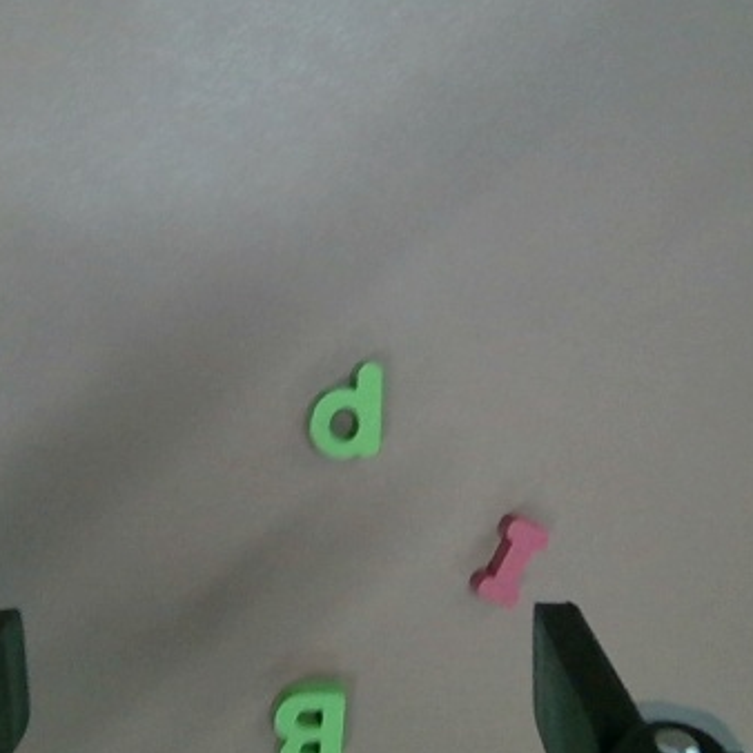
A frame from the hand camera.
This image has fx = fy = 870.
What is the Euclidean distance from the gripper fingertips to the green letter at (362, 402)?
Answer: About 13.3 centimeters
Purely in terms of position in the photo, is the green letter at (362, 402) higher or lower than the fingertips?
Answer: Higher
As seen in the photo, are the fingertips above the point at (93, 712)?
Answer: Yes
